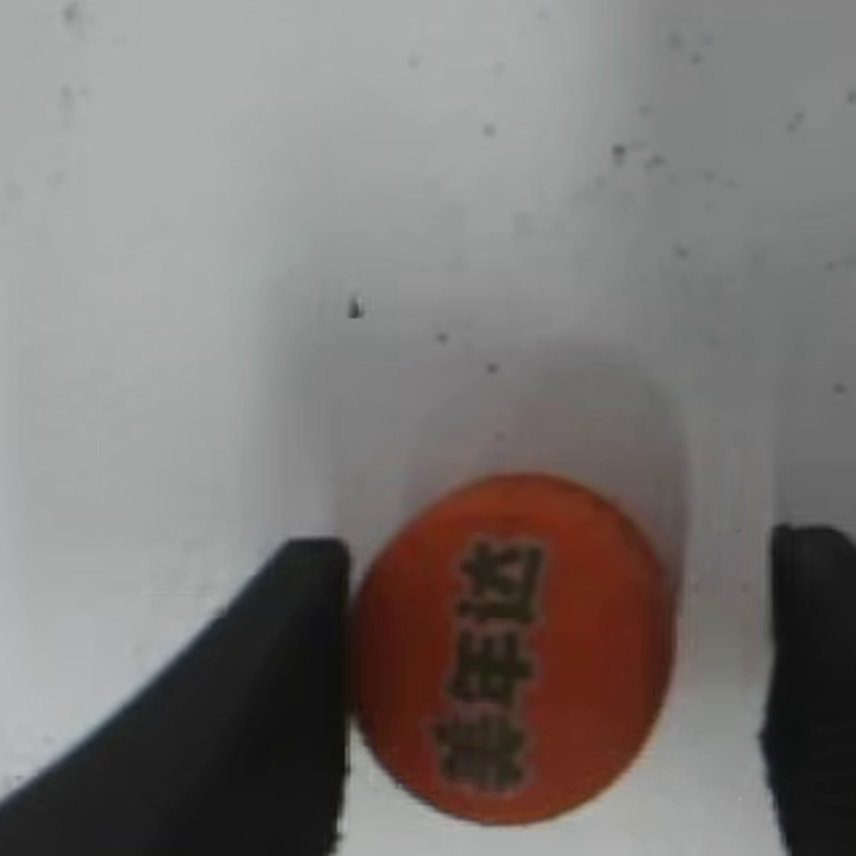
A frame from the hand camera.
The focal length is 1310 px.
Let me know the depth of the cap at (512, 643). around 10.9 cm
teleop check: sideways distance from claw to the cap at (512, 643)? left: 0.4 cm
